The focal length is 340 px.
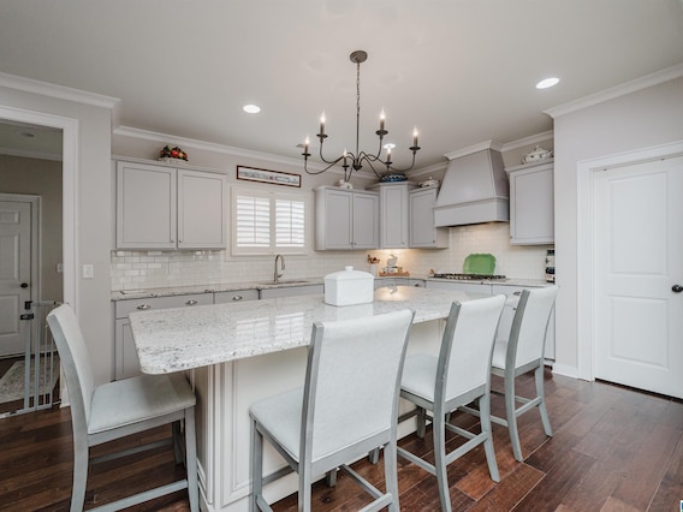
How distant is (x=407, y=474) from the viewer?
1.92 metres

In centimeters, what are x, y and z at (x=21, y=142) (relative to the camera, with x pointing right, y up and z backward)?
(-378, 133, -380)

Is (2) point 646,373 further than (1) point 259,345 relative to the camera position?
Yes

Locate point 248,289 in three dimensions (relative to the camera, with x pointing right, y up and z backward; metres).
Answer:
(-1.08, -0.38, -3.84)

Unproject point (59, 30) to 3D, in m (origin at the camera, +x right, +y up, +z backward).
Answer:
(-1.77, 1.41, -2.04)

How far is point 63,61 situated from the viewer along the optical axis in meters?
2.34

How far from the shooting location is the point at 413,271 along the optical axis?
18.9 feet

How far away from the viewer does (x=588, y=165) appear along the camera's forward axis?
10.8ft

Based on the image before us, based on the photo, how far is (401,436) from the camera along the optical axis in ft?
7.41

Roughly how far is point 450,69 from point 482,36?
0.37 metres

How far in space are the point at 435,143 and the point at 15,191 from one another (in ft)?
17.4

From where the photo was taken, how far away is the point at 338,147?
14.4ft

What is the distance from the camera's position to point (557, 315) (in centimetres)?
352

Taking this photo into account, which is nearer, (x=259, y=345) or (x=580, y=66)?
(x=259, y=345)

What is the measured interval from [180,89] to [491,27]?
238cm

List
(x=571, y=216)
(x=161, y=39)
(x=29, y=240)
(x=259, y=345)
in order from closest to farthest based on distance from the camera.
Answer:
(x=259, y=345) → (x=161, y=39) → (x=571, y=216) → (x=29, y=240)

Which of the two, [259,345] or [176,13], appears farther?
[176,13]

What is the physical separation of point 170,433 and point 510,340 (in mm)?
2342

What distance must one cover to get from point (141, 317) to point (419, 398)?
57.5 inches

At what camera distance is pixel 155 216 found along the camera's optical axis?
11.5ft

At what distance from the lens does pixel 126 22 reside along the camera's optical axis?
6.54 ft

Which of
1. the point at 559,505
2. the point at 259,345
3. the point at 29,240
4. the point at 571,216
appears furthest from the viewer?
the point at 29,240

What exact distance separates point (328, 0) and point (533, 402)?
2.74 m
